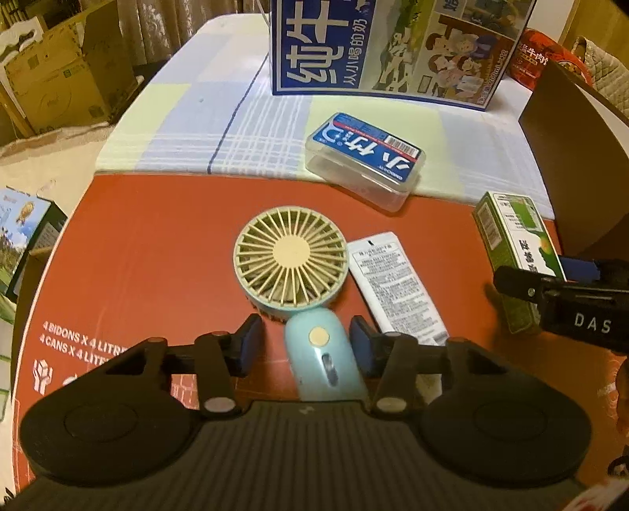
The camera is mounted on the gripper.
* **the white tube at x=393, y=282 distance from viewpoint:** 18 centimeters.
* **d(the white tube at x=393, y=282, the fan at x=292, y=271):** 7 centimeters.
* **nearest pick (the milk carton at x=385, y=47, the fan at x=292, y=271):** The fan.
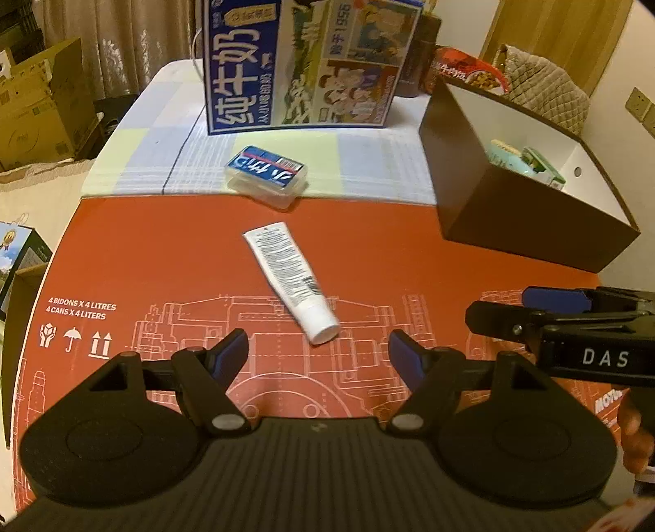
* **pixel x=156, y=386 distance from viewpoint:** 8 centimeters.
* **d(the tube at x=291, y=279, pixel x=220, y=397):** 20 centimeters.
* **nearest pick (the box at x=529, y=229, the tube at x=291, y=279):** The tube.
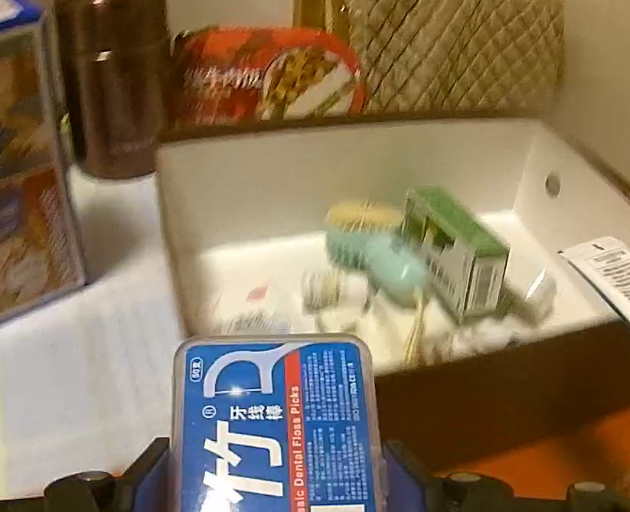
* **the blue floss-pick box at x=278, y=477 distance from viewpoint:** 12 centimeters.
* **d(the blue floss-pick box at x=278, y=477, the green carton at x=456, y=252):** 30 centimeters.
* **nearest pick (pixel x=310, y=83, the mint brush at x=371, y=254):** The mint brush at x=371, y=254.
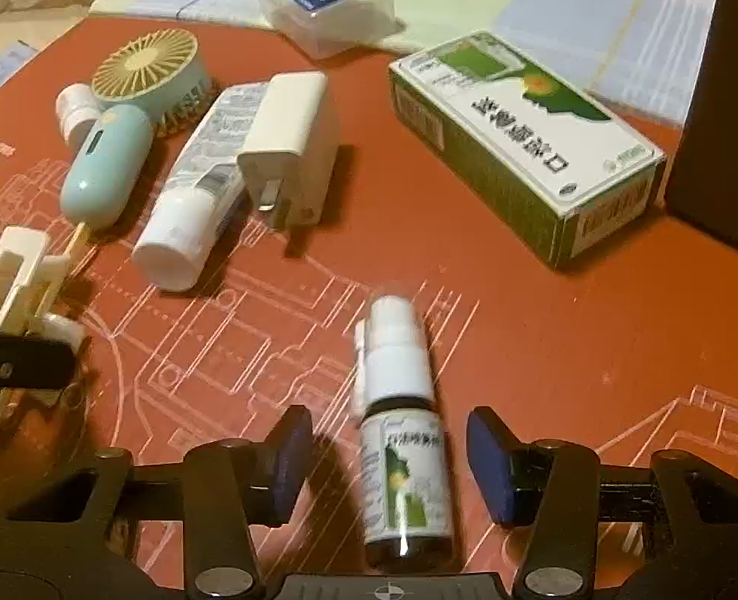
* **the spray bottle at x=402, y=442 distance from viewpoint:** 13 centimeters.
* **d(pixel x=167, y=478, the spray bottle at x=402, y=442):** 6 centimeters.
* **nearest pick (pixel x=365, y=409, pixel x=92, y=505):** Pixel x=92, y=505.
